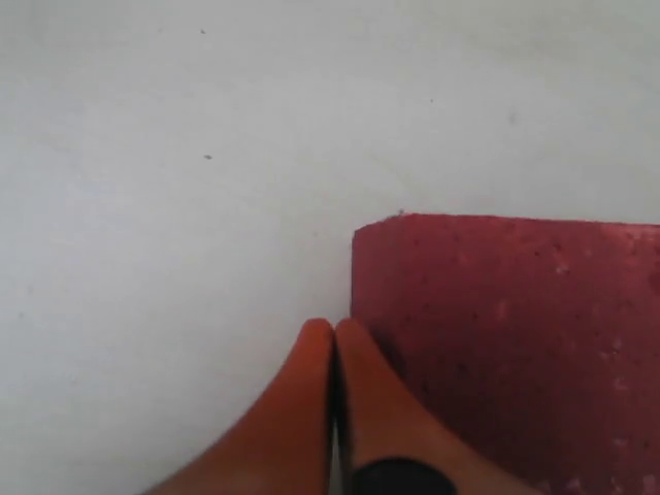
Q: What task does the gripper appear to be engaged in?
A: Approaching or grasping a block
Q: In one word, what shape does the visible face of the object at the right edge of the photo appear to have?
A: Rectangular
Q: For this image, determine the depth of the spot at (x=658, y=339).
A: 10.7 centimetres
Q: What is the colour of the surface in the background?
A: Off-white
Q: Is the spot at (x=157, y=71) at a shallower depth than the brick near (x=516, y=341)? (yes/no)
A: no
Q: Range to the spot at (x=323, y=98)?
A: 15.4 centimetres
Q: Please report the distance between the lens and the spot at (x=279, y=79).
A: 15.1 centimetres
